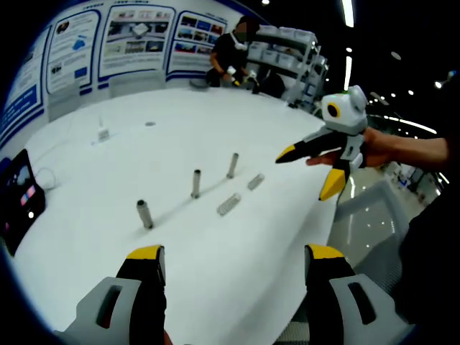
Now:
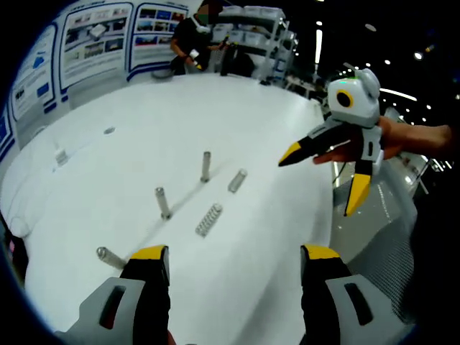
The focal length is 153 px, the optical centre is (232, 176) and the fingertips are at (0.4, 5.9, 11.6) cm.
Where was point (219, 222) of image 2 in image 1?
[236, 208]
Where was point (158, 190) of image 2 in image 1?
[195, 171]
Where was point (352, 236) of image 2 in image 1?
[357, 247]
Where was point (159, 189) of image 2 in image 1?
[196, 171]
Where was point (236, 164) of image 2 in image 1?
[256, 169]
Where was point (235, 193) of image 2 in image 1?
[252, 191]
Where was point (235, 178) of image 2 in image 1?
[254, 179]
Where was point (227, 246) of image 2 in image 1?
[239, 232]
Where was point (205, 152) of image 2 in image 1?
[234, 154]
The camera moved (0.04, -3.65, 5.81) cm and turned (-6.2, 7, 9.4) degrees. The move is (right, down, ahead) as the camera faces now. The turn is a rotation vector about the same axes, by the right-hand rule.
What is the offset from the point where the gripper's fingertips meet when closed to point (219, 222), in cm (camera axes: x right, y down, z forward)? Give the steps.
Same point in image 1: (236, 208)
Lens distortion: small
Corrected for the turn = (236, 208) rotated by (6.2, -7, -9.4) degrees = (221, 192)
Parallax in y = 192 - 222 = -30 px
Pixels from centre = 192 - 176 = 16 px
Depth = (focal length · move down - pixels from centre · move ahead) / parallax = (153 · (-3.65) - 16 · 5.81) / (-30) = (-558.45 - 92.96) / (-30) = -651.41 / (-30) = 21.7 cm
Right of the camera ≈ -1.9 cm
Down from the camera ≈ 6.8 cm
Offset = (right, down, depth) - fingertips = (-1.9, 6.8, 21.7) - (0.4, 5.9, 11.6) = (-2.3, 0.9, 10.1) cm
If I closed now, would that point be between the fingertips? no
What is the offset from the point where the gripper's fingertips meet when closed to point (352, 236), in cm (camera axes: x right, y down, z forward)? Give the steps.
Same point in image 1: (357, 247)
Lens distortion: too large to triangulate
Depth ≈ 20.9 cm
Right of the camera ≈ 23.2 cm
Down from the camera ≈ 11.6 cm
Offset = (right, down, depth) - fingertips = (23.2, 11.6, 20.9) - (0.4, 5.9, 11.6) = (22.8, 5.7, 9.3) cm
If I closed now, would that point be between the fingertips? no
